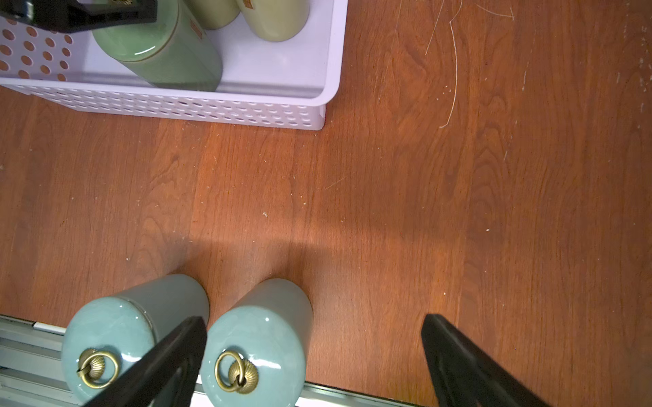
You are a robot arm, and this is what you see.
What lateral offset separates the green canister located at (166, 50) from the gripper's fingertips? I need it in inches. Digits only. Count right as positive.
-5.1

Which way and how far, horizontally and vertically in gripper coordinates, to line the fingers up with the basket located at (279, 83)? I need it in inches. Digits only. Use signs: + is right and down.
[-1.7, -3.2]

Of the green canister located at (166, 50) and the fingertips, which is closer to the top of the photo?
the green canister located at (166, 50)

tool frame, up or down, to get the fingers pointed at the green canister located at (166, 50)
up

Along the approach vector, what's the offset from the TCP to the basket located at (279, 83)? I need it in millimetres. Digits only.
228

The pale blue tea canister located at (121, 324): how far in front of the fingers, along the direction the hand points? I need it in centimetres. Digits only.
4.8

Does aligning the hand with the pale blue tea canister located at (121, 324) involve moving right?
nope

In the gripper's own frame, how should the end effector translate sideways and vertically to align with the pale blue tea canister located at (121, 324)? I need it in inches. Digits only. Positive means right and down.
[-5.6, 2.5]

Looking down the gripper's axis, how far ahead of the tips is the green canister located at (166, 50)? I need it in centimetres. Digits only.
16.2

